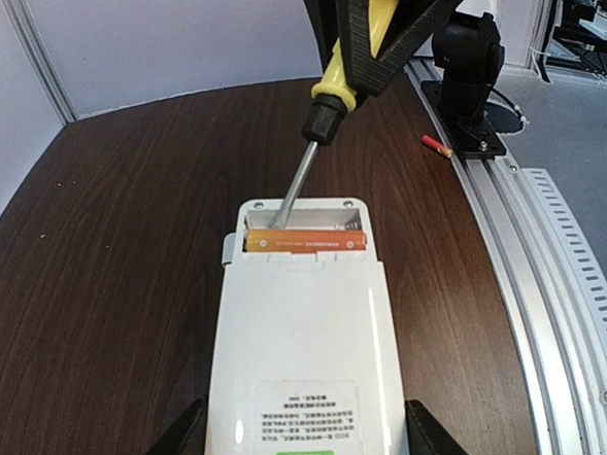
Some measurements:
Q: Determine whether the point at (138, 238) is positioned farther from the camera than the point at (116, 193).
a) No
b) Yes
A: a
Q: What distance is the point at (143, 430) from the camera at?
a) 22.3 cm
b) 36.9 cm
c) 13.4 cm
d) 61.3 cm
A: a
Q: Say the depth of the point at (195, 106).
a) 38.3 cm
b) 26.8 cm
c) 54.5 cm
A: c
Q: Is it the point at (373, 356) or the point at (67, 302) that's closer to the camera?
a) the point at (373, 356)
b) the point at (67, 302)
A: a
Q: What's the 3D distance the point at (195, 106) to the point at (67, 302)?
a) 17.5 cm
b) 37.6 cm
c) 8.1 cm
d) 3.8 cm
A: b
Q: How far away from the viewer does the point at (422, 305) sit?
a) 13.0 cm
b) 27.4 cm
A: b
